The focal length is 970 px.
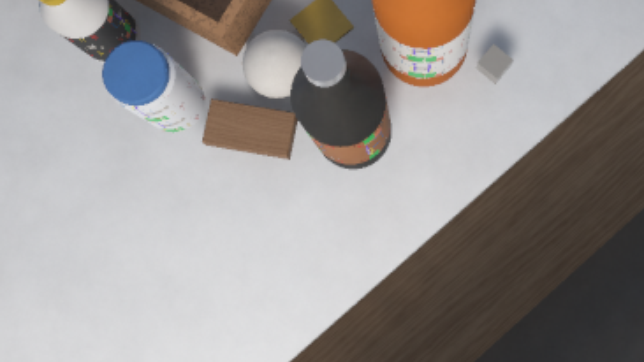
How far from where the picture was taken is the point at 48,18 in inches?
34.25

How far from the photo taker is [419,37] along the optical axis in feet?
2.54

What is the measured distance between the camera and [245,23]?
95.3cm

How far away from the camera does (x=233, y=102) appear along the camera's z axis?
3.144 ft
